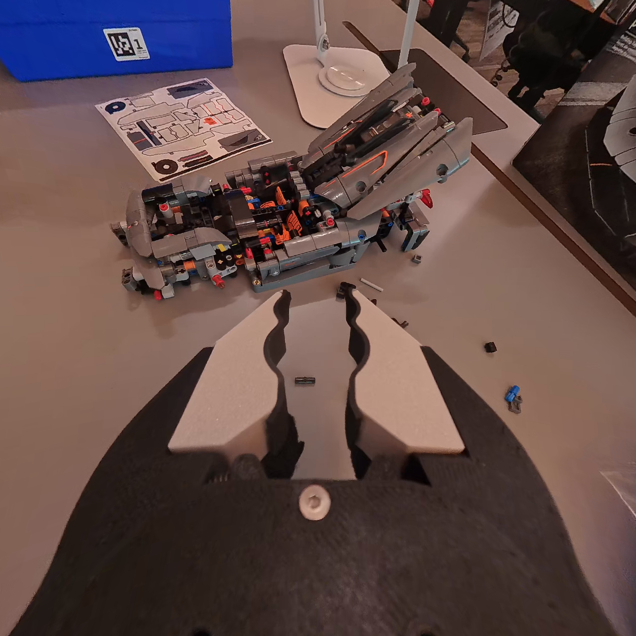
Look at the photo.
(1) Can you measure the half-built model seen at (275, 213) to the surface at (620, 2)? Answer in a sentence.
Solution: The distance separating the half-built model seen at (275, 213) and the surface at (620, 2) is roughly 142.2 cm.
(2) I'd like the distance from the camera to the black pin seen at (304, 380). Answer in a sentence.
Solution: The black pin seen at (304, 380) lies at roughly 20.9 cm from the camera.
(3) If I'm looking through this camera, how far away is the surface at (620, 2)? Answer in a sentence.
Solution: The camera sees the surface at (620, 2) at a depth of 81.7 cm.
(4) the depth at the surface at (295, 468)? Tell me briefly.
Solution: The surface at (295, 468) sits 18.7 cm from the camera.
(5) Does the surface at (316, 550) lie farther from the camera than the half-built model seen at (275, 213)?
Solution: no
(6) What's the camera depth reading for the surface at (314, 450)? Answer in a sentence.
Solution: From the look of it, the surface at (314, 450) is 19.3 cm from the camera.
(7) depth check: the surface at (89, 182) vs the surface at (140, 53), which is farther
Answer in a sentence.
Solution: From the camera's viewpoint, the farther of the surface at (89, 182) and the surface at (140, 53) is the surface at (140, 53).
